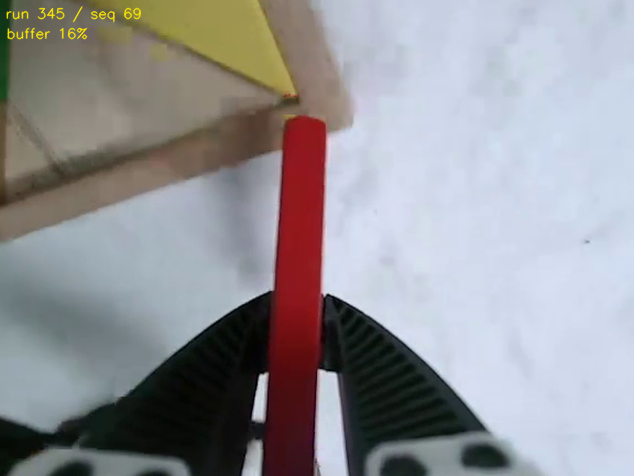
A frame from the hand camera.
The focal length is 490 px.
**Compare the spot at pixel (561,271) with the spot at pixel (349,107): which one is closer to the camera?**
the spot at pixel (349,107)

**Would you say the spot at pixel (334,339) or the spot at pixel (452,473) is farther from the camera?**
the spot at pixel (334,339)

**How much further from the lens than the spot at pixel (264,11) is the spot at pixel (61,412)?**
4.9 in

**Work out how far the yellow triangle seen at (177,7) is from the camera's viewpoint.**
4.2 in

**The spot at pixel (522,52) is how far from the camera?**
4.4 in

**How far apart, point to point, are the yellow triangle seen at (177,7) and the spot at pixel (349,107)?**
1.7 in

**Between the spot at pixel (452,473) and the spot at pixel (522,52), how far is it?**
3.5 in

